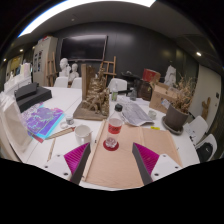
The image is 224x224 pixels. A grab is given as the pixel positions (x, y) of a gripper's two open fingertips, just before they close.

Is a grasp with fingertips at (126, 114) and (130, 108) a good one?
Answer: No

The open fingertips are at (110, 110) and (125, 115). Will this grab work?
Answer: Yes

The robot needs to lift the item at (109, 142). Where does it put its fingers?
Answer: [[109, 110], [125, 115]]

